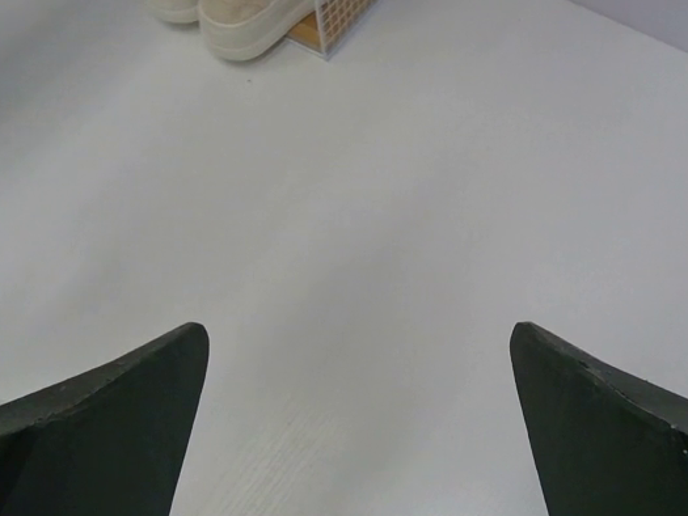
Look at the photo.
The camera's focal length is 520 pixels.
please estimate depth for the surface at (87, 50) 23.9 inches.
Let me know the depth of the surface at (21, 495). Roughly 2.8 inches.
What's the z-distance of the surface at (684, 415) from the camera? I'd estimate 3.1 inches.
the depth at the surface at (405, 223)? Roughly 19.3 inches from the viewpoint.
